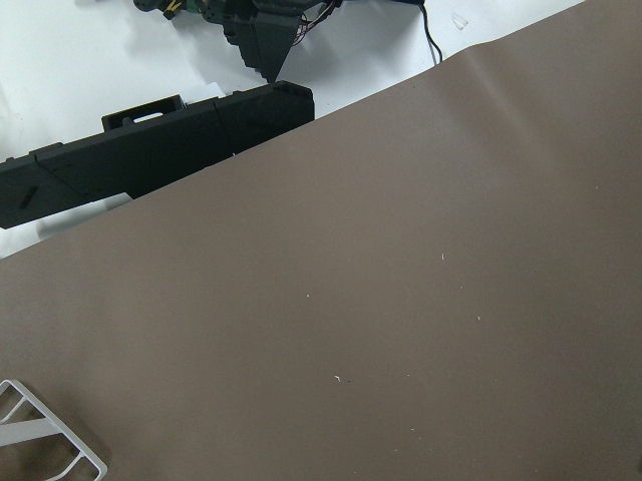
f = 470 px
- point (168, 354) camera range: 459mm
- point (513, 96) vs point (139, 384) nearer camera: point (139, 384)
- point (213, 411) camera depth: 446mm
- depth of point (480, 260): 488mm
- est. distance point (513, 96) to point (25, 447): 625mm
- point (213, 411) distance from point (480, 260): 309mm
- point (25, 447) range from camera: 434mm
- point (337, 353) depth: 461mm
